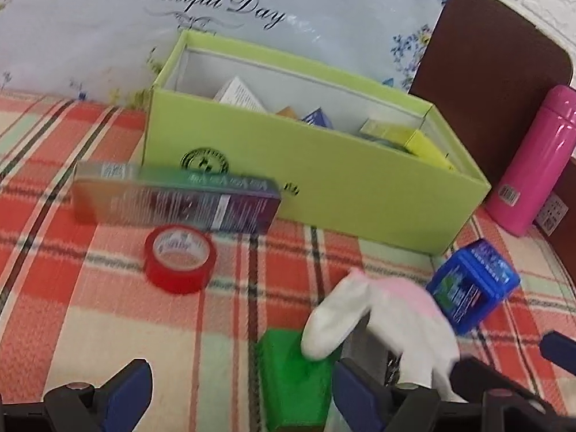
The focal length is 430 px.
Query: Could a hand that only just wraps around the red tape roll at pixel (x=178, y=253) manage to wrap around the green box at pixel (x=345, y=182)?
Result: no
Query: If a gripper carried one of them right in front of its camera, which would leave more of the scene visible, the red tape roll at pixel (x=178, y=253) or the green box at pixel (x=345, y=182)?
Result: the red tape roll
